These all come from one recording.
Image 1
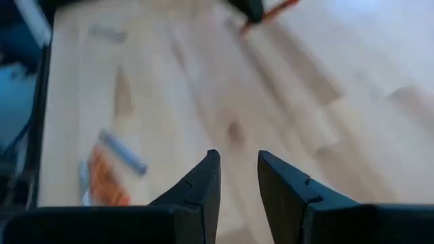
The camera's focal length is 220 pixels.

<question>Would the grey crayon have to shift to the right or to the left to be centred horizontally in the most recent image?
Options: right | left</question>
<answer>right</answer>
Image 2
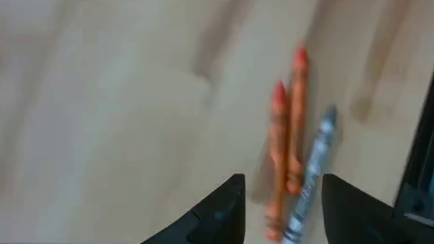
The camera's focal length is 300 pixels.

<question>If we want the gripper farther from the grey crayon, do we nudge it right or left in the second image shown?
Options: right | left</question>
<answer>left</answer>
